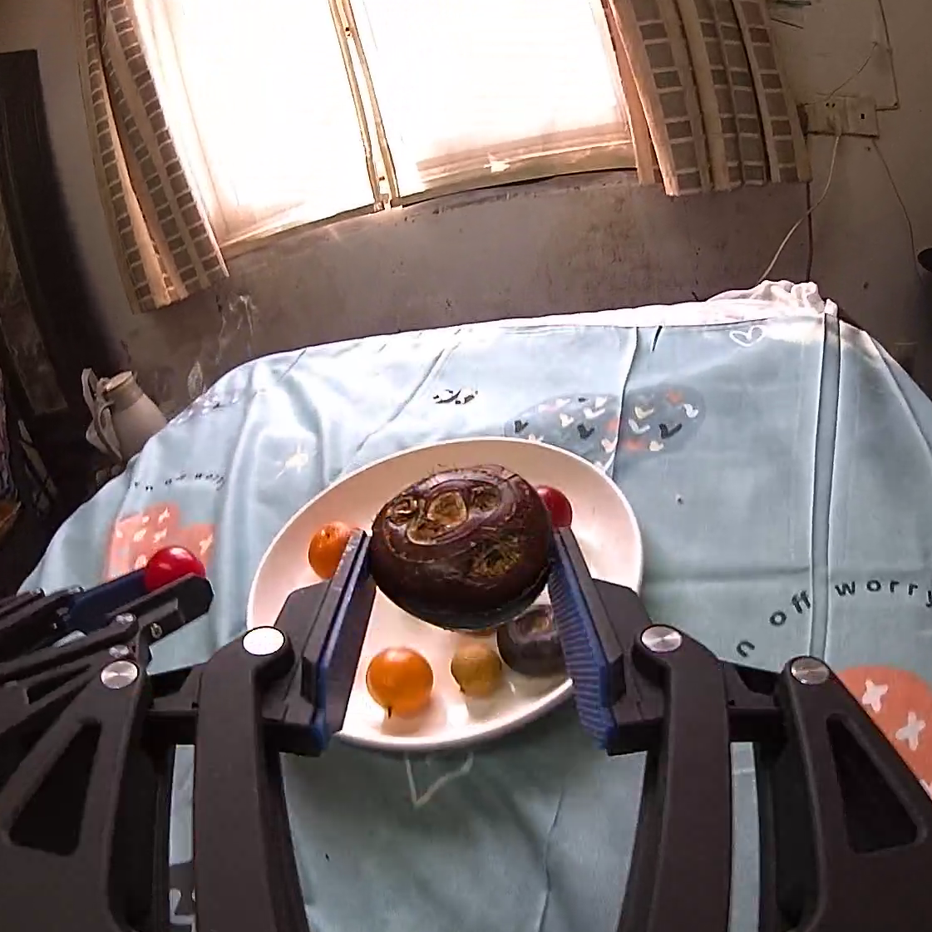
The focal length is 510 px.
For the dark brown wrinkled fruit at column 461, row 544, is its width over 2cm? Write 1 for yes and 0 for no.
1
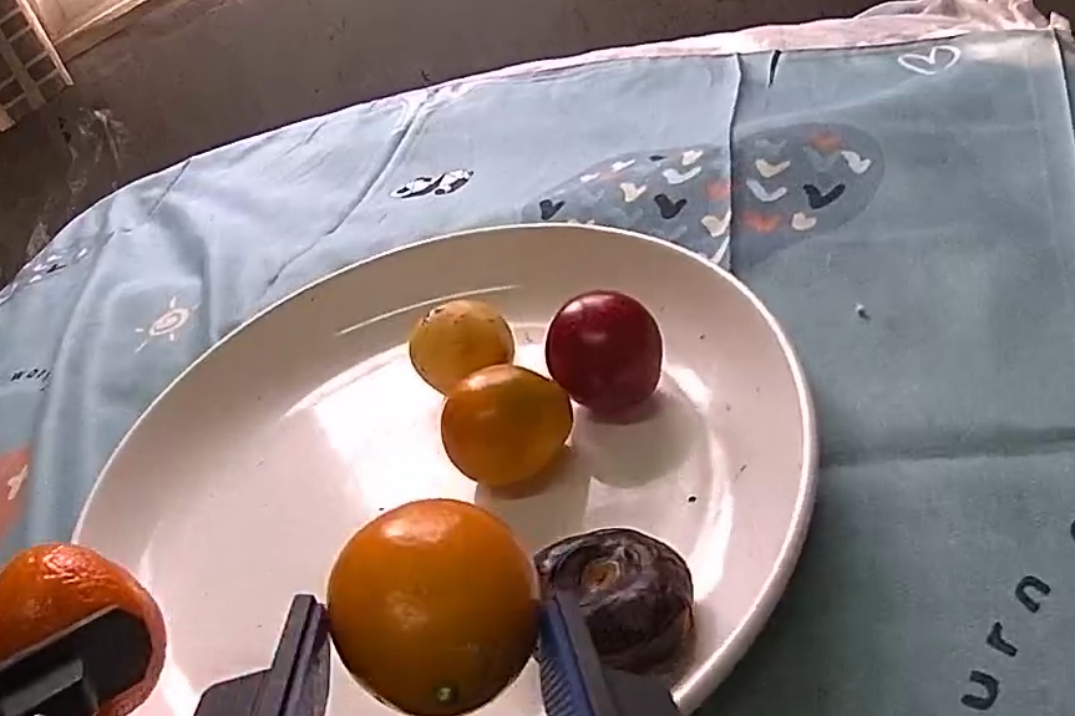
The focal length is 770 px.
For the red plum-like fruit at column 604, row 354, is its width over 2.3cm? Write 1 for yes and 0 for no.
1
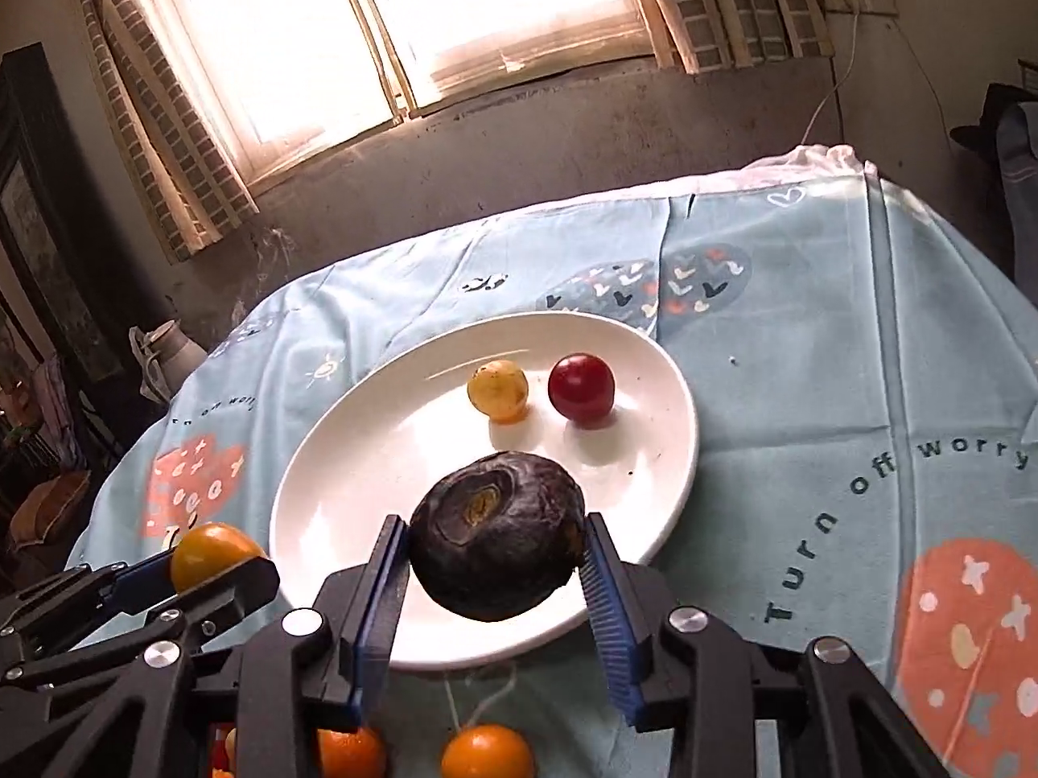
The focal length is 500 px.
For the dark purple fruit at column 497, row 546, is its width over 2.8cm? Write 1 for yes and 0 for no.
1
